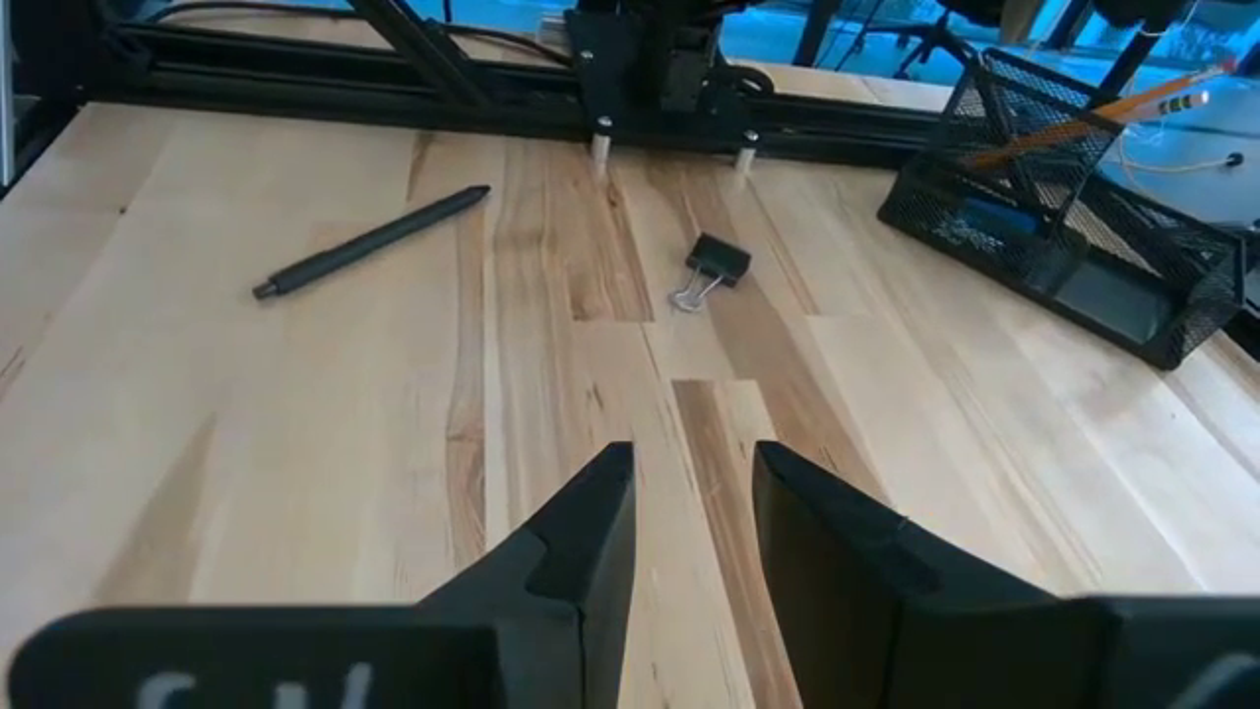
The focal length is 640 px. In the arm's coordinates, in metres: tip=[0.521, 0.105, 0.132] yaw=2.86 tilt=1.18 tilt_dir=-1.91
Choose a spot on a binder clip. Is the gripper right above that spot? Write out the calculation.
Binder clip: at (719, 262)
Where the gripper would land: below the image
Offset right in the image ≈ 0.049 m
Offset up in the image ≈ 0.234 m
Image right, in the arm's axes = (cos(yaw), sin(yaw)) = (cos(2.86), sin(2.86)) = (-0.961, 0.278)
Image up, in the arm's axes = (-sin(yaw), cos(yaw)) = (-0.278, -0.961)
Move = offset right × image right + offset up × image up = 0.049 × (-0.961, 0.278) + 0.234 × (-0.278, -0.961) = (-0.112, -0.211) m
New position = tip + move = (0.521, 0.105) + (-0.112, -0.211) = (0.409, -0.106) m
Length of the move = √((-0.112)² + (-0.211)²) = 0.239 m
Lined up (within 0.02 m)? 0.239 ≥ 0.02, so no
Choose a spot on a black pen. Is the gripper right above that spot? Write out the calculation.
Black pen: at (321, 264)
Where the gripper would land: below the image
Offset right in the image ≈ -0.152 m
Offset up in the image ≈ 0.186 m
Image right, in the arm's axes = (cos(yaw), sin(yaw)) = (cos(2.86), sin(2.86)) = (-0.961, 0.278)
Image up, in the arm's axes = (-sin(yaw), cos(yaw)) = (-0.278, -0.961)
Move = offset right × image right + offset up × image up = -0.152 × (-0.961, 0.278) + 0.186 × (-0.278, -0.961) = (0.094, -0.221) m
New position = tip + move = (0.521, 0.105) + (0.094, -0.221) = (0.615, -0.116) m
Length of the move = √(0.094² + (-0.221)²) = 0.240 m
Lined up (within 0.02 m)? 0.240 ≥ 0.02, so no
